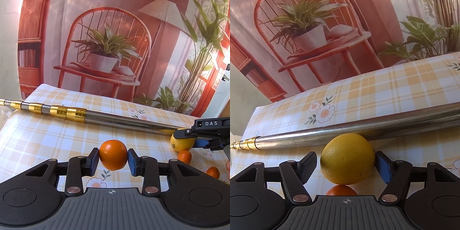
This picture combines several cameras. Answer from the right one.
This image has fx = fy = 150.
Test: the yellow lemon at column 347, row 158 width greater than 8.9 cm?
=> no
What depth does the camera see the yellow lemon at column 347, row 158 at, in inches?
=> 4.9 in
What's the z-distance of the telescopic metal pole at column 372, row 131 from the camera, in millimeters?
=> 173 mm
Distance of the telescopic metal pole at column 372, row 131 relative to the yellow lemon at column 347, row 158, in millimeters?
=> 60 mm
